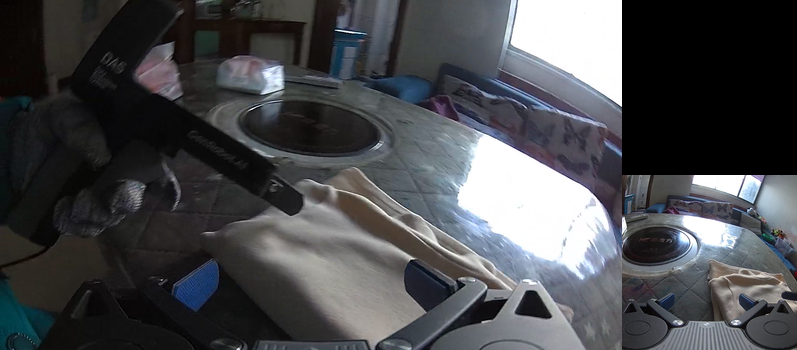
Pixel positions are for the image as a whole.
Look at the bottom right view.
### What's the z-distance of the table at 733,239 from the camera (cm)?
43.3 centimeters

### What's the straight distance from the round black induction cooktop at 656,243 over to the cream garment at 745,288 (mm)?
266 millimeters

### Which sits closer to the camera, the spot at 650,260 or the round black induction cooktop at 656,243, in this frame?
the spot at 650,260

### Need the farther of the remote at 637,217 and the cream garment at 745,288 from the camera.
the remote

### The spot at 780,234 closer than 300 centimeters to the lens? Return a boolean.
true

